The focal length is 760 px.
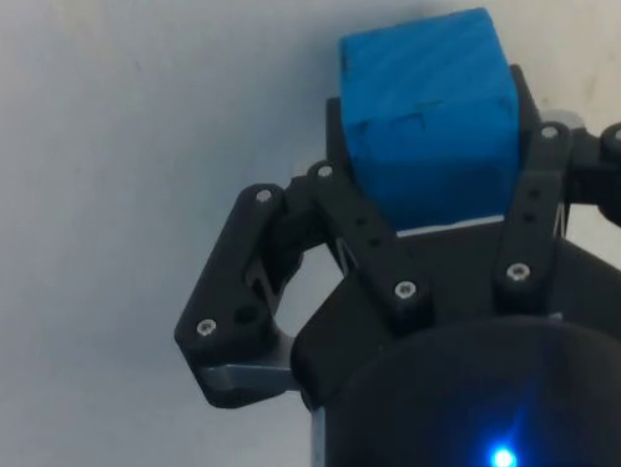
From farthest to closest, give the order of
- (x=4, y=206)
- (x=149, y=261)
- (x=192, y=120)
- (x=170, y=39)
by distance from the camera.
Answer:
(x=149, y=261) → (x=4, y=206) → (x=192, y=120) → (x=170, y=39)

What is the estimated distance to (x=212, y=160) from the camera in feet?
1.072

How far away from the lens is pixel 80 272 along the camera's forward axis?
378 millimetres

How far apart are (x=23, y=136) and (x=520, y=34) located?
0.671 ft

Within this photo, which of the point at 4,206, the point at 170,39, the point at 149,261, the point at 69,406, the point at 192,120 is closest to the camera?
the point at 170,39

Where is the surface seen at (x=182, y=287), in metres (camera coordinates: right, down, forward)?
(-0.064, 0.027, 0.384)

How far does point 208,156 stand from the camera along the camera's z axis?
0.326 metres

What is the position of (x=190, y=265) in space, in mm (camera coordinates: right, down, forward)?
(-59, 15, 372)

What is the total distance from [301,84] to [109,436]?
0.286m

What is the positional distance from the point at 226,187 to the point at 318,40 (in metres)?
0.084

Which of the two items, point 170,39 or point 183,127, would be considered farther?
point 183,127

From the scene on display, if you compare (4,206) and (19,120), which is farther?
(4,206)

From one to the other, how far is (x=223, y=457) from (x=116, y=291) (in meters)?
0.165

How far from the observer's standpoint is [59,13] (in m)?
0.281

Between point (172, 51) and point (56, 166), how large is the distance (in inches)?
3.17

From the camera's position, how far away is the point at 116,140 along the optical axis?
1.052 feet

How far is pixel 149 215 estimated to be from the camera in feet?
1.149

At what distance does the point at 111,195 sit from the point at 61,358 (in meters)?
0.129

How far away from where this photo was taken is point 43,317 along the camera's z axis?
40.2cm

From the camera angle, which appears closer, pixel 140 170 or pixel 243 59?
pixel 243 59

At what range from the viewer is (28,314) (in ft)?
1.312

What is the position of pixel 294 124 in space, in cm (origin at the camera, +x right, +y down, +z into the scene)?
(-0.6, -4.5, 31.2)

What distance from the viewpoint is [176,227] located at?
355 millimetres
